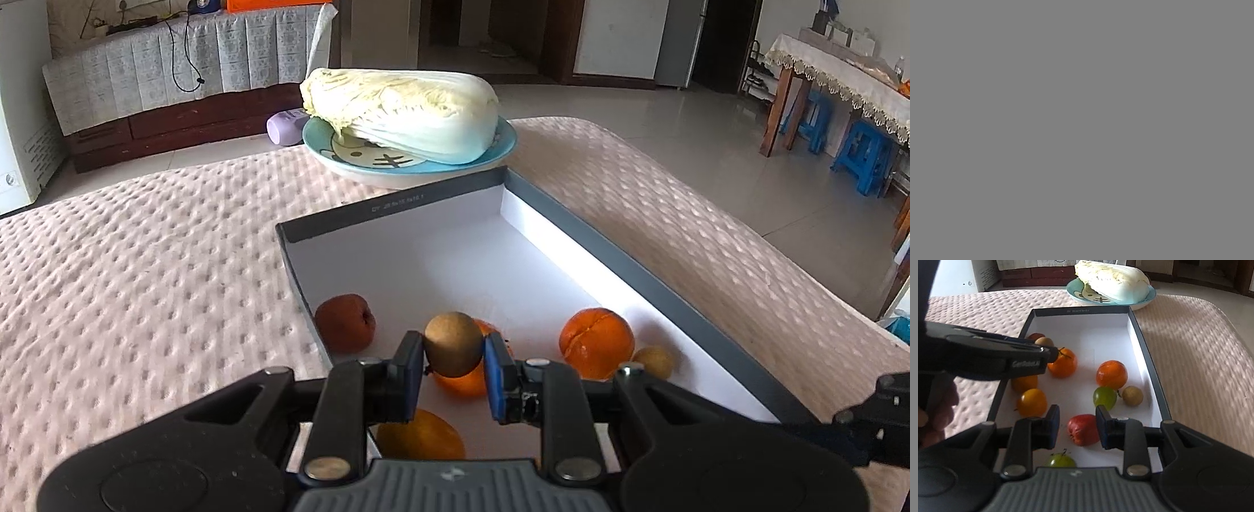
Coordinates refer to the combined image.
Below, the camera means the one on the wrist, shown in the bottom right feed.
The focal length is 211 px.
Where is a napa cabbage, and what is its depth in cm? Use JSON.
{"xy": [1113, 281], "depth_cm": 40.7}
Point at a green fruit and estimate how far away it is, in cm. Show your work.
Position in the image: (1104, 397)
Edges: (1093, 394), (1116, 401)
Apparent size = √((1116 − 1093)² + (401 − 394)²) = 24 px
Real size ≈ 2.6 cm
Depth = focal length × real size ÷ apparent size = 211 × 2.6 ÷ 24 = 22.9 cm
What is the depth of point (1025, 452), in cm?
6.5
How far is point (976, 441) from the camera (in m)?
0.068
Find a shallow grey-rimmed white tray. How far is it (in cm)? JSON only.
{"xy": [1141, 342], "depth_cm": 28.0}
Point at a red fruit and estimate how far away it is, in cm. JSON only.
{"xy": [1083, 429], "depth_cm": 18.5}
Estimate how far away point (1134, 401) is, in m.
0.230
